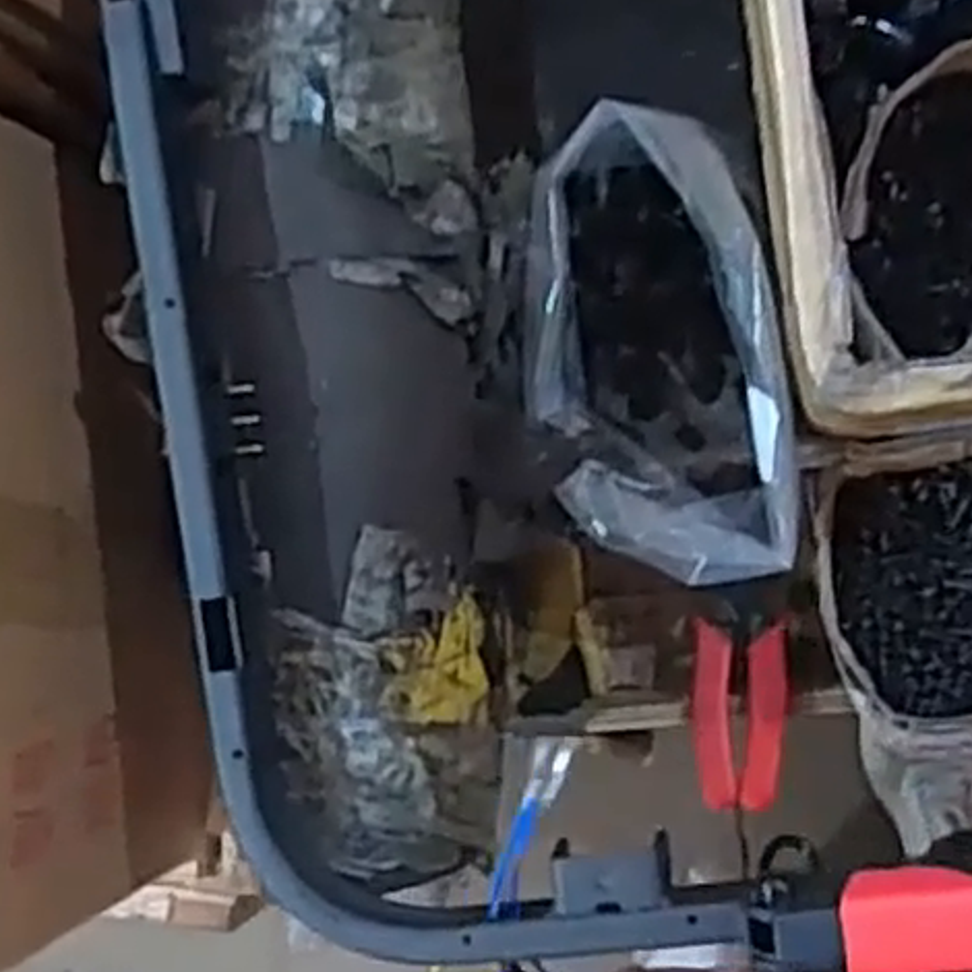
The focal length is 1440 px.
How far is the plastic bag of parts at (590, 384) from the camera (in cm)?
66.1
